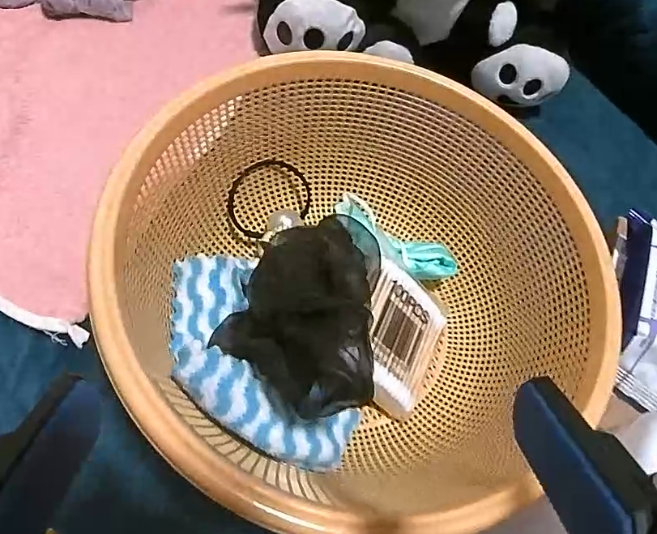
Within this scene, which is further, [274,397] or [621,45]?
[621,45]

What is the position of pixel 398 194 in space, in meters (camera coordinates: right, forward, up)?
(0.049, 0.340, 0.050)

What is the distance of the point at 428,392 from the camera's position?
30.4 cm

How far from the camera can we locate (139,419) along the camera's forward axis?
17.0 centimetres

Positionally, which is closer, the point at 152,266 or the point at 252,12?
the point at 152,266

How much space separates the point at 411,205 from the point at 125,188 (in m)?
0.196

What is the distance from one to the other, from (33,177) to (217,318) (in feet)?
0.601

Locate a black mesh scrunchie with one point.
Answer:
(314, 315)

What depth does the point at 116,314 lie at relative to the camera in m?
0.186

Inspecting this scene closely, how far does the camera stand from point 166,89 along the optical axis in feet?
1.234

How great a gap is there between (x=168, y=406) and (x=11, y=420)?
14.8cm

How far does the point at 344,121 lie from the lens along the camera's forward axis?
1.041 ft

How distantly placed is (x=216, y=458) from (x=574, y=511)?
12.9cm

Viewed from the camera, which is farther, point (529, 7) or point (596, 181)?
point (596, 181)

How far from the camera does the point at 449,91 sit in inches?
11.70

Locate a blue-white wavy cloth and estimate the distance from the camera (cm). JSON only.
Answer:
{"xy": [225, 380], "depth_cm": 21.7}

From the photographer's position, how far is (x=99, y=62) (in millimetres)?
371

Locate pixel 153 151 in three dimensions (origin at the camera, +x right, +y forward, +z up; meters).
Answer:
(-0.087, 0.234, 0.057)

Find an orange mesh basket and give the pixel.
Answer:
[557,218]

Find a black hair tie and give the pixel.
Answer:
[270, 198]

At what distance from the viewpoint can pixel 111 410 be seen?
25.6 cm
